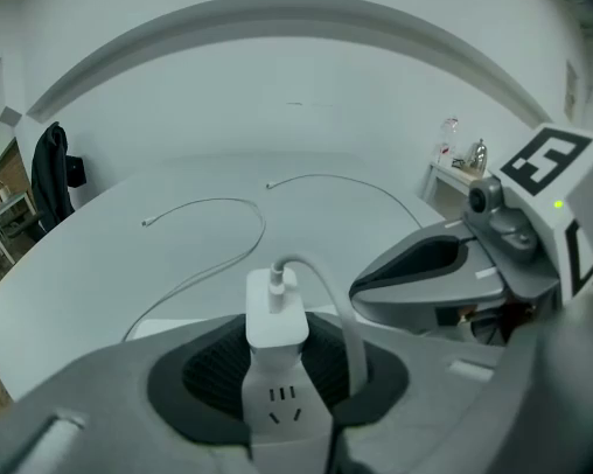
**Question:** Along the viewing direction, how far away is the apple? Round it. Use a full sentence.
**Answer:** I can't answer that: there isn't an apple in the photo.

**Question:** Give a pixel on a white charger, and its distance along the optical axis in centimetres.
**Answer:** (278, 307), 11 cm

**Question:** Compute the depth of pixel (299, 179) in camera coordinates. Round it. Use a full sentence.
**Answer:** The camera sees pixel (299, 179) at a depth of 49 cm.

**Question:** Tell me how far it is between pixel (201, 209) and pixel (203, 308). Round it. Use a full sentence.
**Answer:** Going straight from pixel (201, 209) to pixel (203, 308) covers 24 cm.

